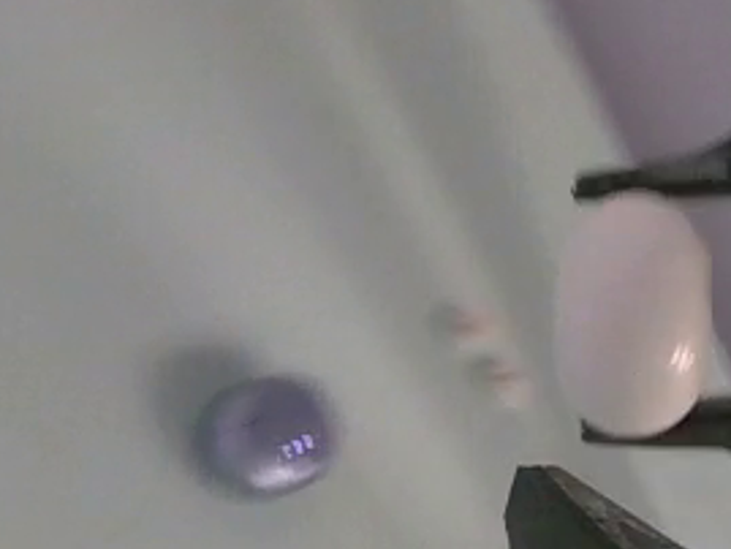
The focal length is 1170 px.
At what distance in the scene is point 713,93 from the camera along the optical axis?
2.853 feet

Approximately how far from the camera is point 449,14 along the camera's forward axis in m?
0.749

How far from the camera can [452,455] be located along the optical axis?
57.5 centimetres

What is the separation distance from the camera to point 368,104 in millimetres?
641

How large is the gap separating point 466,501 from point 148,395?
192 millimetres

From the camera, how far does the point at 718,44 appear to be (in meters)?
0.860

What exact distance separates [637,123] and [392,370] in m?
0.416

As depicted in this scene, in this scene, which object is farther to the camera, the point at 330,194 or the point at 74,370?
the point at 330,194

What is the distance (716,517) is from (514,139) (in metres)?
0.269

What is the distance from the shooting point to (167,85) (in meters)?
0.522

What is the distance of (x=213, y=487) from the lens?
0.452m

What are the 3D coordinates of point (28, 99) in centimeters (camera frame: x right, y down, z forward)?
(-13.4, -7.0, 45.7)

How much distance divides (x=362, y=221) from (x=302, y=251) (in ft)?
0.178

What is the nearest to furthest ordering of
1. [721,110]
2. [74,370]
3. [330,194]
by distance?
[74,370], [330,194], [721,110]

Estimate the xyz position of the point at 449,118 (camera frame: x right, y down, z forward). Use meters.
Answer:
(0.047, -0.090, 0.698)

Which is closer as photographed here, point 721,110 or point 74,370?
point 74,370

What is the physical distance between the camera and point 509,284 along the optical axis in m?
0.676

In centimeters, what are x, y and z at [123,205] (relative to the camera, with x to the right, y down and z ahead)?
(-10.0, -2.8, 47.4)

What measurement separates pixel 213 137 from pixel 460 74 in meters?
0.241

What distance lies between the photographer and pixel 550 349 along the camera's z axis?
0.680 meters

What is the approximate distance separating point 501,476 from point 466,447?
28mm

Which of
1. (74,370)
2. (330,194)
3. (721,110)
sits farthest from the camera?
(721,110)
